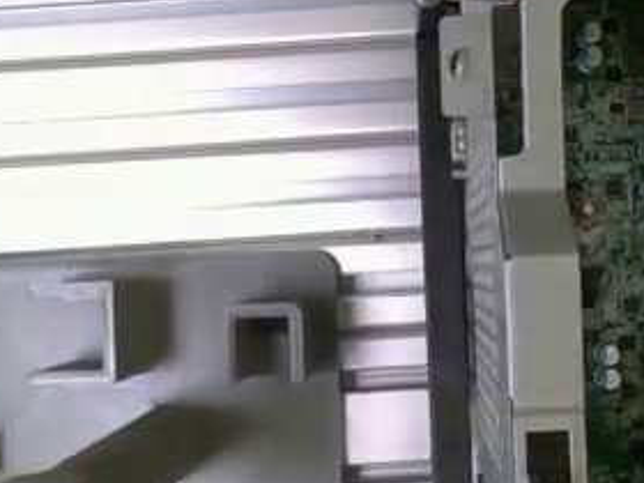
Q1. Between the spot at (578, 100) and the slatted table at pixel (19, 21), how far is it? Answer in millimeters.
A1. 233

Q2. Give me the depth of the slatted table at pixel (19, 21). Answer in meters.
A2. 0.394

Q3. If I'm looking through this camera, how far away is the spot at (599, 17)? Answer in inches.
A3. 13.7

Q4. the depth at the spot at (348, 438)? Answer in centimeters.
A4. 37.4

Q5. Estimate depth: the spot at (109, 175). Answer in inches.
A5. 15.3

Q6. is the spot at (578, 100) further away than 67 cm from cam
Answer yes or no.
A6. no

